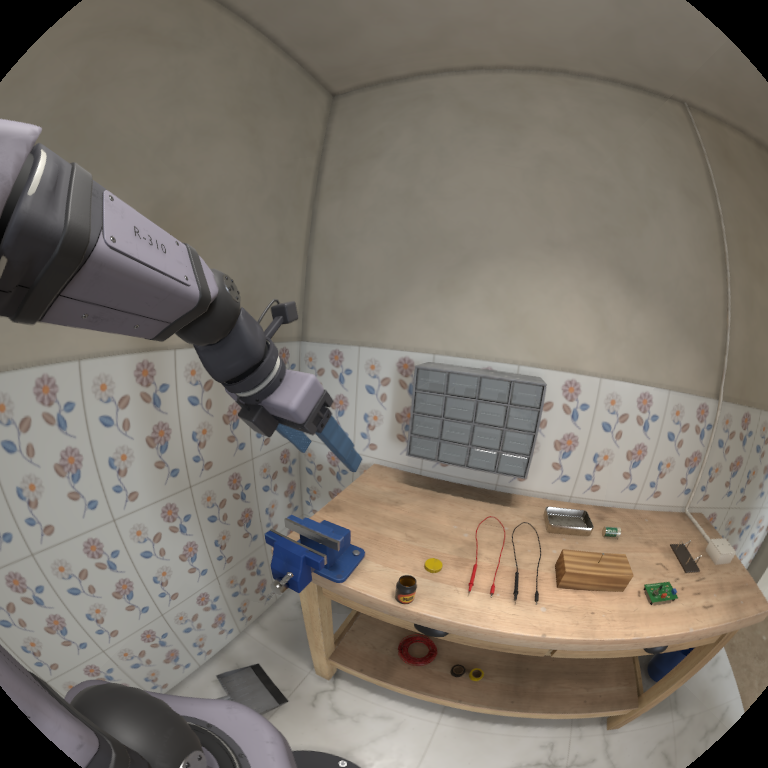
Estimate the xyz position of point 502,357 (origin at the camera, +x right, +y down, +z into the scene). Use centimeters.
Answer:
(40.1, -9.0, 94.0)

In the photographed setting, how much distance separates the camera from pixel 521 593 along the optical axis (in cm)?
50.7

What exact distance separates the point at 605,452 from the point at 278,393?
3.487 ft

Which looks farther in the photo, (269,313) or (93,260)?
(269,313)

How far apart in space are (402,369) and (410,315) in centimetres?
20.1

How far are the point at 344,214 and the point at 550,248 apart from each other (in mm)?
821

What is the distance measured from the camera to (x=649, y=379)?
28.54 inches

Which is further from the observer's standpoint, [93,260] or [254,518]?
[254,518]

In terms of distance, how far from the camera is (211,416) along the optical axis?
0.86 metres

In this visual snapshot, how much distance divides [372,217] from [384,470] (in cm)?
100.9

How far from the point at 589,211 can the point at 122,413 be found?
5.143 feet

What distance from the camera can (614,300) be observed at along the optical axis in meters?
0.75

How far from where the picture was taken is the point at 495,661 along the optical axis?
733 millimetres

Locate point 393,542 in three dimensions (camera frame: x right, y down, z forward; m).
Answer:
(0.025, 0.423, 0.709)

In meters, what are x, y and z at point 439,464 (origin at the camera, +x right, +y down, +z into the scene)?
(0.211, 0.306, 1.078)

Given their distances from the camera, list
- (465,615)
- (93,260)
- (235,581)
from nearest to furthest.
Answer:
(93,260), (465,615), (235,581)

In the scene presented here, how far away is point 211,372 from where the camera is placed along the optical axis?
0.24 metres

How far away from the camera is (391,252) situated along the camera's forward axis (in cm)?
103.9

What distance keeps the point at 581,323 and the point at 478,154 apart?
730 mm

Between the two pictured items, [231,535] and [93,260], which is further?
[231,535]

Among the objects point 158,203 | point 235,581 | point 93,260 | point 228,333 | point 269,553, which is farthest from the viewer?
point 269,553

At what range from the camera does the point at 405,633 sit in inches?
35.93

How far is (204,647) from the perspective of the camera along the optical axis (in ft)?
2.42
